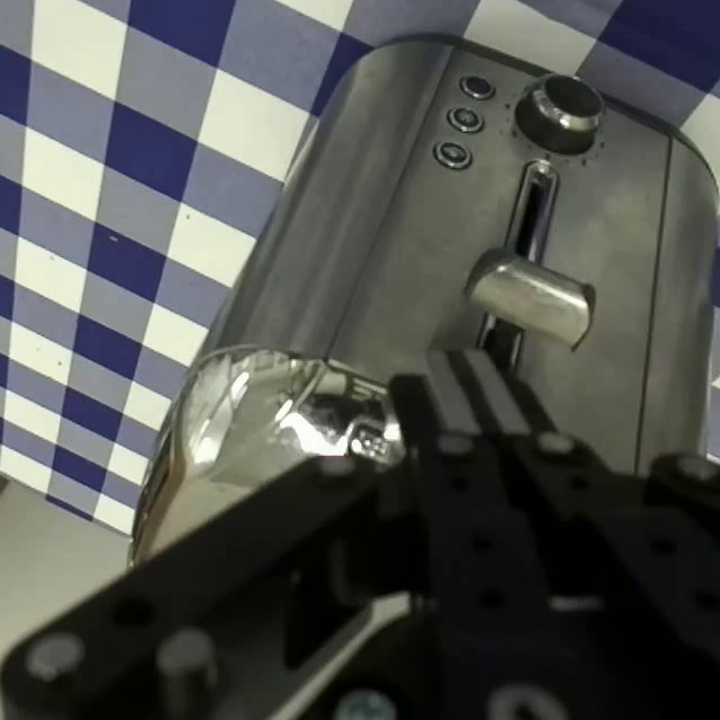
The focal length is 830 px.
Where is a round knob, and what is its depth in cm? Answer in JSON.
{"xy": [561, 108], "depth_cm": 26.4}
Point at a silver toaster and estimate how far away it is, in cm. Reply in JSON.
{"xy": [495, 221], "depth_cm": 24.5}
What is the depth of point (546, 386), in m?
0.210
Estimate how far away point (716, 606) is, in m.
0.085
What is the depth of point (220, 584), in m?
0.093
